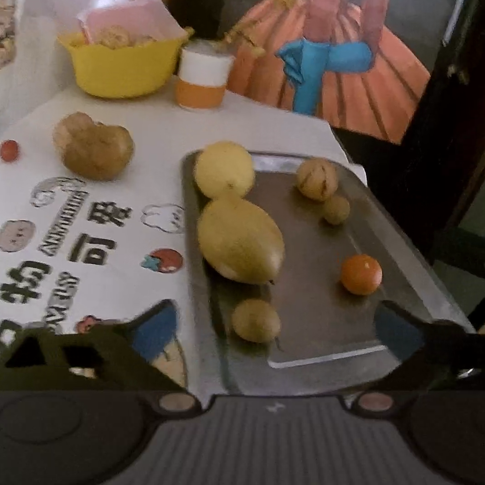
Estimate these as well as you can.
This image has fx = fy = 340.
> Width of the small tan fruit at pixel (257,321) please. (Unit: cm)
3.1 centimetres
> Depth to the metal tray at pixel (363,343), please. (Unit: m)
0.219 metres
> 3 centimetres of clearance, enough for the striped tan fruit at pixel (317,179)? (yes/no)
No
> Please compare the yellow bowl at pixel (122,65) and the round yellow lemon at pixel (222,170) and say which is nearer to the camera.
The round yellow lemon
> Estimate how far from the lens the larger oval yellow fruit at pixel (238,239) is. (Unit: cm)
21.8 centimetres
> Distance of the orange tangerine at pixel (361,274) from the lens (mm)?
245 millimetres
